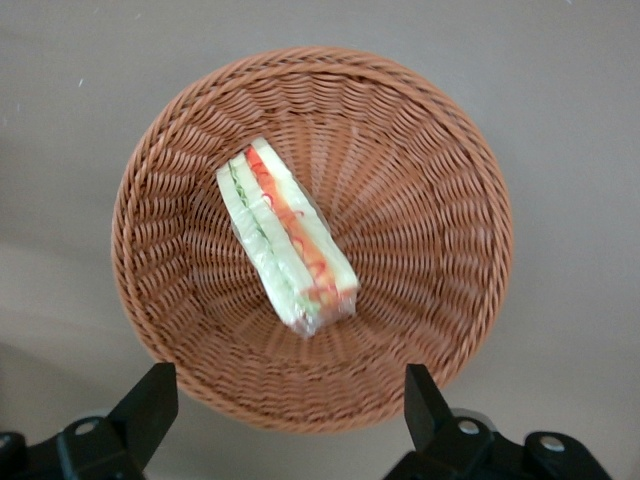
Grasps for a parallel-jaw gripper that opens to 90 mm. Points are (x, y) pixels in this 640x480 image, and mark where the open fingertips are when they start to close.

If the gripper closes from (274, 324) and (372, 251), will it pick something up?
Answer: Yes

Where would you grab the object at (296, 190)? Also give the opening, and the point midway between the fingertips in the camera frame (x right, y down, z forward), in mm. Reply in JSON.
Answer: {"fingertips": [[266, 316], [351, 224]], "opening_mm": 77, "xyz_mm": [-9, 16, 234]}

